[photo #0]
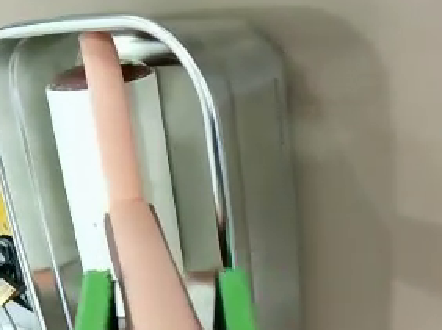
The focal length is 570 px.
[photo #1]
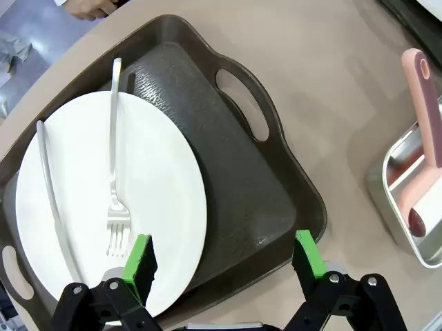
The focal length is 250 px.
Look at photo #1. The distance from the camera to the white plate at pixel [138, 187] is 23.6cm.
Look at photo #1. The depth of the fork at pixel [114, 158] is 23.9cm.
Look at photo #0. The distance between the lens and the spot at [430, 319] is 19.3cm.
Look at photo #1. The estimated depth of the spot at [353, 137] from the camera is 23.3cm.
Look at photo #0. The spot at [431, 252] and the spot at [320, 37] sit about 8.2cm from each other.
